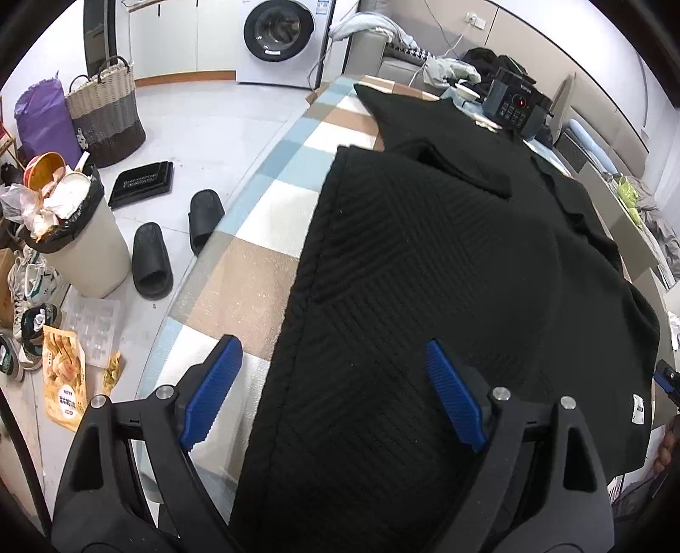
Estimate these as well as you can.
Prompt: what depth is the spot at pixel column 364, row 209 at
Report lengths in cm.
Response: 14.3cm

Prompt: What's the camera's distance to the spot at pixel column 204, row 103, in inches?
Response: 49.7in

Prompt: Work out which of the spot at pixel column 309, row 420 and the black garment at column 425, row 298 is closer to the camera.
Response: the spot at pixel column 309, row 420

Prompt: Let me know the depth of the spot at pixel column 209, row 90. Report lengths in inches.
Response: 55.0in

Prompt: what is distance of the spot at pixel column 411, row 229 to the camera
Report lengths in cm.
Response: 14.7cm

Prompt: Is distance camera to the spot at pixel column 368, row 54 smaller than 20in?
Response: no

